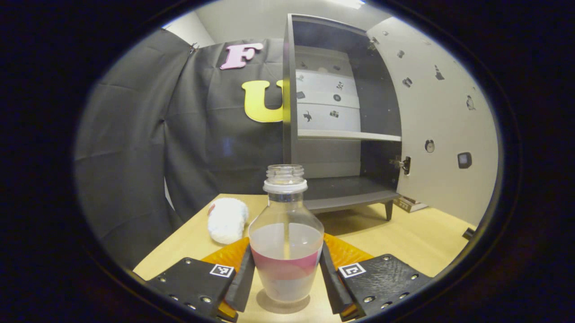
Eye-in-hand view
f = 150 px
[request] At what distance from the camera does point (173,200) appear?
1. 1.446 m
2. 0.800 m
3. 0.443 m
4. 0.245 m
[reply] 2
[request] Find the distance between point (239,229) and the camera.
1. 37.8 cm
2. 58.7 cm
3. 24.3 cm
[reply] 1
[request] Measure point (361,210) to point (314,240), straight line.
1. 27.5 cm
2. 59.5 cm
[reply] 2
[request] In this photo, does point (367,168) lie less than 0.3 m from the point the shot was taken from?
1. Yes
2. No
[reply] 2
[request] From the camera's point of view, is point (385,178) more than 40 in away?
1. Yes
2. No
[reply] 2
